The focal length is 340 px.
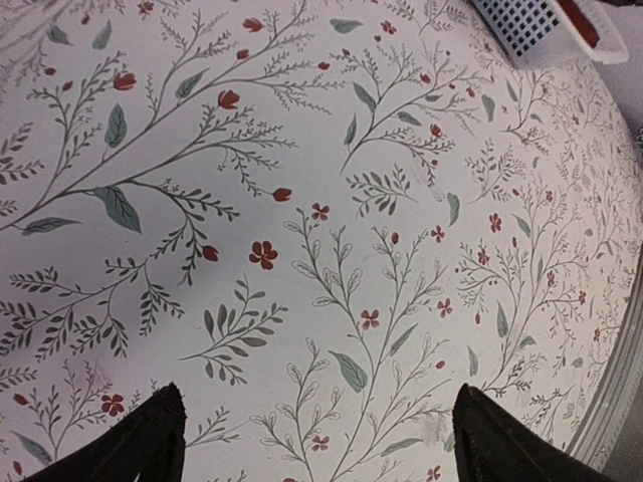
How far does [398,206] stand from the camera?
236 mm

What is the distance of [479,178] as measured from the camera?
0.270 meters

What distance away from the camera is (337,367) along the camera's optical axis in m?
0.202

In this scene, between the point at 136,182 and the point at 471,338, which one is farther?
the point at 471,338

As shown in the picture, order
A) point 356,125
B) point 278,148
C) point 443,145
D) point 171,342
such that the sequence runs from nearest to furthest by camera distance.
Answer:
point 171,342 < point 278,148 < point 356,125 < point 443,145

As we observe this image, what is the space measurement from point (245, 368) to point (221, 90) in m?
0.176

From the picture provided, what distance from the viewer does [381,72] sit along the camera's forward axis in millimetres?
256

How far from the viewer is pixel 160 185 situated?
0.611ft

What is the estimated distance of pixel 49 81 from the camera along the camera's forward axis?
0.169 m

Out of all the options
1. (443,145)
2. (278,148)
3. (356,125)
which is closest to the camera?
(278,148)

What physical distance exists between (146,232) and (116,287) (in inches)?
1.43

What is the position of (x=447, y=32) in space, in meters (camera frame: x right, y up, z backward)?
(0.136, 0.215, -0.301)

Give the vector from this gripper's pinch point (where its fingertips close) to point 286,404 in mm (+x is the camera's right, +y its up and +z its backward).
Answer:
(-19, -49, -94)

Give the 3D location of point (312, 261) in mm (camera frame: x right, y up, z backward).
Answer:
(-3, -16, -209)

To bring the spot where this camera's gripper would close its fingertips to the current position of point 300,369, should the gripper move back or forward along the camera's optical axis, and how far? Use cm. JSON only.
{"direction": "forward", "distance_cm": 10.1}

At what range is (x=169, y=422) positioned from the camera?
8.2cm

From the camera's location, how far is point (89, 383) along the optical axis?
15.2 cm

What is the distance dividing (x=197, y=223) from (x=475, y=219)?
0.690 ft

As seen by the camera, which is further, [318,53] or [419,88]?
[419,88]

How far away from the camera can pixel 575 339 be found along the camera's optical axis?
0.287m

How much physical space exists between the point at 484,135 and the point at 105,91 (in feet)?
1.022

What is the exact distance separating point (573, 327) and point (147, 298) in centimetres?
39.0

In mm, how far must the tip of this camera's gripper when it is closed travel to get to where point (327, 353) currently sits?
109

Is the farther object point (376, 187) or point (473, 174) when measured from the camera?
point (473, 174)

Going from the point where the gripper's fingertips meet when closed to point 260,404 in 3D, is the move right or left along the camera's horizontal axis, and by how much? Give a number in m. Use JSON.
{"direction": "left", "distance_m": 0.034}

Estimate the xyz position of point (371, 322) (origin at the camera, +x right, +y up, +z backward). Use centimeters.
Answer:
(3.4, -5.6, -21.4)

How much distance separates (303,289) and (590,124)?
501mm
